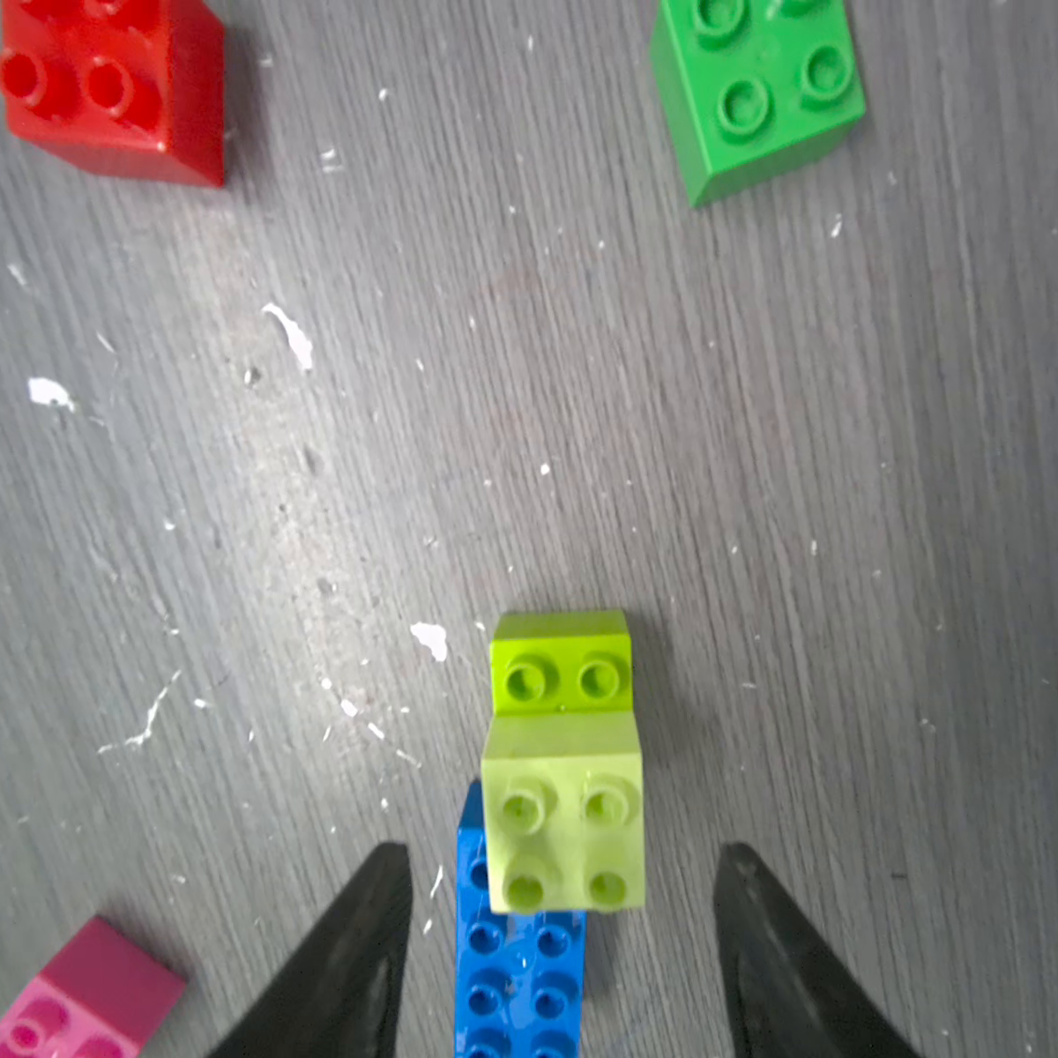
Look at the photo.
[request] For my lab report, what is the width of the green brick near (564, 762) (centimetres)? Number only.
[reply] 3.0
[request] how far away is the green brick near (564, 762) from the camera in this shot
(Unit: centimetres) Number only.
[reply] 11.2
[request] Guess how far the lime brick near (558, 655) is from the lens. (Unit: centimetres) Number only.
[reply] 12.9
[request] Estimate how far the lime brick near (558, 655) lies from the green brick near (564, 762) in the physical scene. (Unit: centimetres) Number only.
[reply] 2.3
